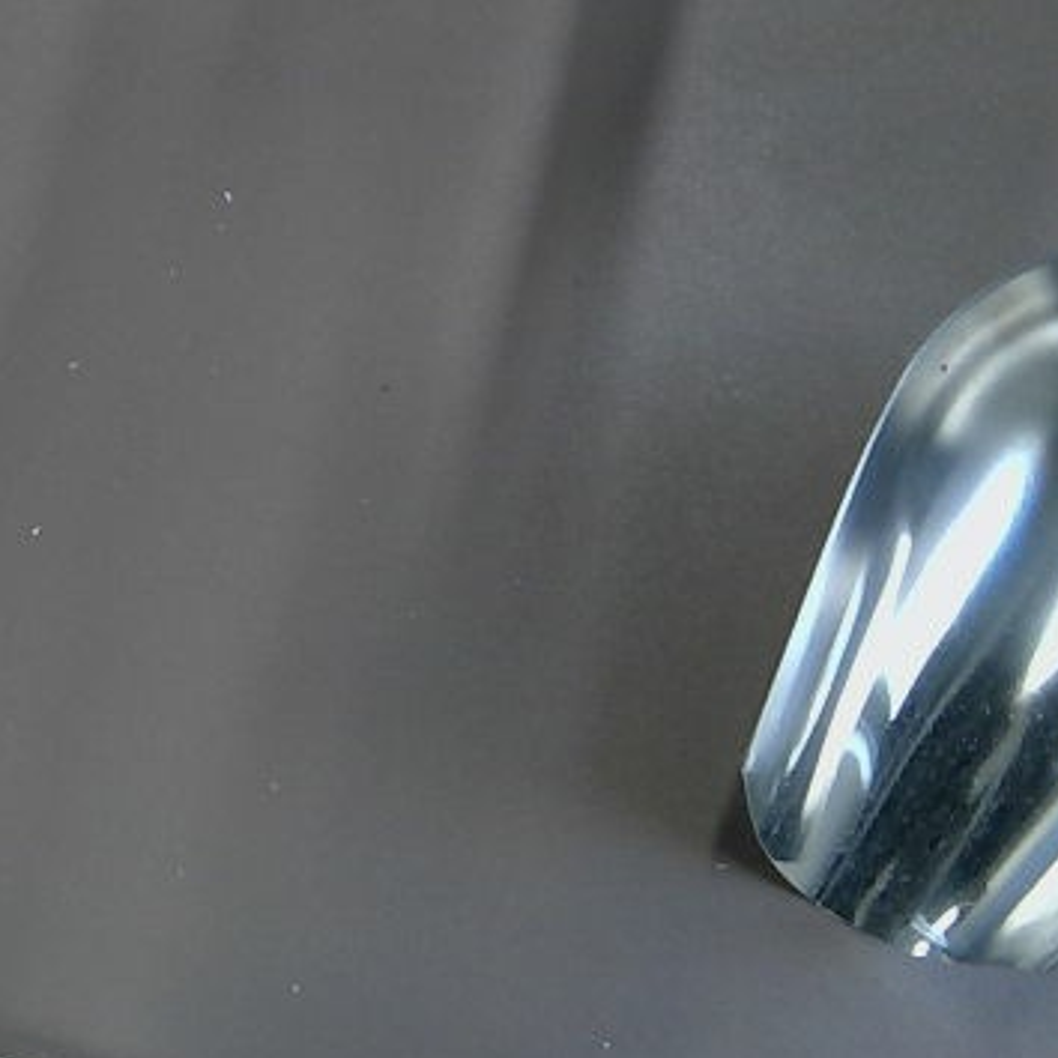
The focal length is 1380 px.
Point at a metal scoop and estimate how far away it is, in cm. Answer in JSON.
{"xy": [1029, 682], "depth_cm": 27.3}
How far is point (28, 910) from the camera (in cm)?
31.7
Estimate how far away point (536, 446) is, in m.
0.32
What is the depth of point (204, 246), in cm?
34.5
